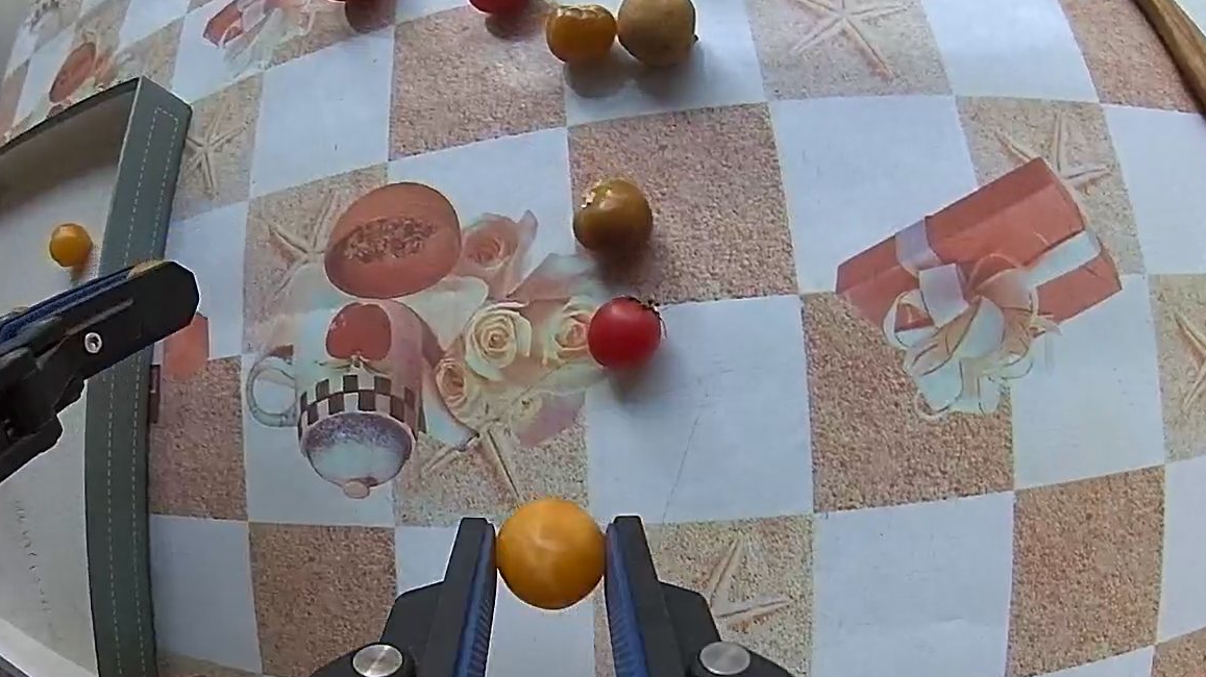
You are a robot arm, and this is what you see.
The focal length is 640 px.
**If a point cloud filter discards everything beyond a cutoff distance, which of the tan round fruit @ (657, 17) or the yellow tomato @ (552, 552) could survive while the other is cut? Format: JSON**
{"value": "the yellow tomato"}

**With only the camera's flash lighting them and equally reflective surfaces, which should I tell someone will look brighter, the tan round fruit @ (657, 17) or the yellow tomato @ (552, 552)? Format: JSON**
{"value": "the yellow tomato"}

